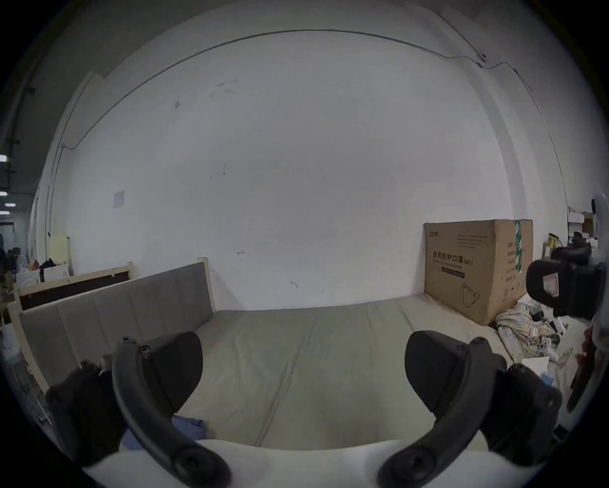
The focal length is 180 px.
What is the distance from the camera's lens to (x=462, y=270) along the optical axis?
0.71 meters

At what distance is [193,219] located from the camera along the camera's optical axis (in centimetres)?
110.7

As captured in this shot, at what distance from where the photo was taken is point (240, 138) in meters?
1.06

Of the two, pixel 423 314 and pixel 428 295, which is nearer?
pixel 423 314

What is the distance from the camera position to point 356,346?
0.64 m

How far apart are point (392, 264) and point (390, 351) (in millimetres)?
639

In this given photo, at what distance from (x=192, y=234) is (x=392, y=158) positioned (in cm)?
147.8

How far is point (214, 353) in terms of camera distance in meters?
0.62

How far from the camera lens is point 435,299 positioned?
0.93 meters

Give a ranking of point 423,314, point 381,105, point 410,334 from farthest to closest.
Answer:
point 381,105
point 423,314
point 410,334

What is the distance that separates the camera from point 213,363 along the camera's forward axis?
1.799 ft

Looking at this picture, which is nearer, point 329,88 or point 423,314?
point 423,314

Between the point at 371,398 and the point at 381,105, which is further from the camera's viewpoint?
the point at 381,105

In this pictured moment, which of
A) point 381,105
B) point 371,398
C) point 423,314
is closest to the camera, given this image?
point 371,398

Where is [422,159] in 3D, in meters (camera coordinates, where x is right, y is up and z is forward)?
(0.850, 0.615, 1.027)

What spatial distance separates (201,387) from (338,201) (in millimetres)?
1133

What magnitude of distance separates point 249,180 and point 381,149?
2.955ft

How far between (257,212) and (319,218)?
39.0cm

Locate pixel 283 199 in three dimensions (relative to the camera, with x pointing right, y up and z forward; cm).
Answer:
(-13.2, 27.8, 108.2)

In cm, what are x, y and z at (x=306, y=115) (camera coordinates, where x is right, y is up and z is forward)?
(1.2, 88.9, 103.9)

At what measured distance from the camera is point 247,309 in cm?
112.7

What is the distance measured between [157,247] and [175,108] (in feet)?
4.21

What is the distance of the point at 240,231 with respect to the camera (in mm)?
1102
